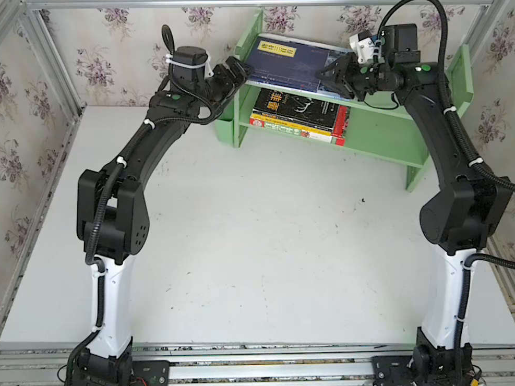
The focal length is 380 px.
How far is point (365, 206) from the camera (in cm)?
101.6
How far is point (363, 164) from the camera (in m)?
1.109
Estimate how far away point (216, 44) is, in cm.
111.3
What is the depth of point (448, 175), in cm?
57.2
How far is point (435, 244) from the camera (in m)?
0.606
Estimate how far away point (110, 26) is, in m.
1.097
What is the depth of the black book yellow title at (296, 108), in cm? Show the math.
Endpoints: (254, 99), (337, 116)
Actual size ≈ 21.7 cm
Apparent size = √((337 - 254)² + (116 - 99)²) = 85 px
Distance from the camera = focal length × actual size / apparent size = 380 × 21.7 / 85 = 97.0 cm
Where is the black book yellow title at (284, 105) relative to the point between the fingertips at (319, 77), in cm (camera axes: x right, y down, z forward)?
-7.0, 5.3, 11.1
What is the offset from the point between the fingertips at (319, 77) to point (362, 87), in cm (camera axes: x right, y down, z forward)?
7.0, 3.7, -9.5
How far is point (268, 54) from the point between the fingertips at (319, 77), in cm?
14.6
